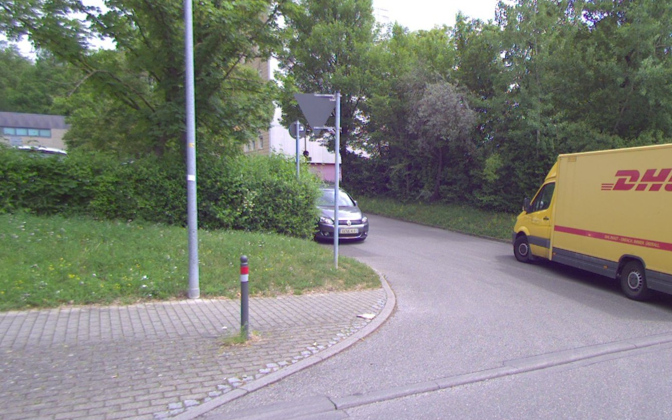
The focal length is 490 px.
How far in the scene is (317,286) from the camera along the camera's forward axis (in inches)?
316

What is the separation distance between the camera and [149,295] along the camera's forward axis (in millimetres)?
6985

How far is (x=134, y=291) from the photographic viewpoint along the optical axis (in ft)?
23.1

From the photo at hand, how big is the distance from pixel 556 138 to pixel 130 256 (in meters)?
14.3

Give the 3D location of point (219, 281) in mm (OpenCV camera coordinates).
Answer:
(-1720, 1029, 7592)

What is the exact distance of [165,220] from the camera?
11017 mm

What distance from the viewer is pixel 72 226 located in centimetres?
886

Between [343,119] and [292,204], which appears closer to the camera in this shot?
[292,204]

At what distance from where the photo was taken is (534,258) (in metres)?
12.6

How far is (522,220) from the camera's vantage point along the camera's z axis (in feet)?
41.5

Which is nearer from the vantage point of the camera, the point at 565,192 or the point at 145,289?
the point at 145,289

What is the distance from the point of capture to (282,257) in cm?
902

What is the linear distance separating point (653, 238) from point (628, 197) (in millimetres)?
964

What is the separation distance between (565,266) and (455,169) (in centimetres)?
1023

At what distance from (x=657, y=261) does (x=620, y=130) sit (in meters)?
10.2

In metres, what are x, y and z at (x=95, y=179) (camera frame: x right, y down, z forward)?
(-4.62, -0.57, 10.16)

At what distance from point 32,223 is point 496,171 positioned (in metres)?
14.8

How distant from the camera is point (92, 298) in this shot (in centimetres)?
677

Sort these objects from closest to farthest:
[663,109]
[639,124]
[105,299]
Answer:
1. [105,299]
2. [663,109]
3. [639,124]

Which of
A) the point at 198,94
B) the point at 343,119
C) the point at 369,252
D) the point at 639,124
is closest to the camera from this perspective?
the point at 198,94

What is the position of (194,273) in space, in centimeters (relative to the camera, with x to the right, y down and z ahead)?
(-205, 89, 748)

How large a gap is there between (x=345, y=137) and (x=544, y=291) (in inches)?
774

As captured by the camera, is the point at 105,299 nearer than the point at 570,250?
Yes
